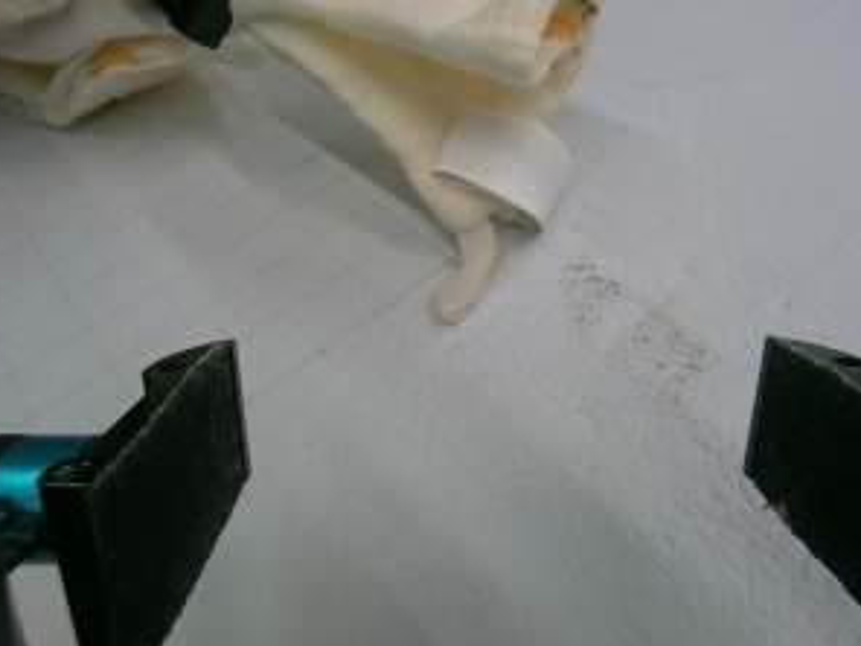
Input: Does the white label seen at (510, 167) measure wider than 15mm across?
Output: Yes.
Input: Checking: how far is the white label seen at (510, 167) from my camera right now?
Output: That's 184mm.
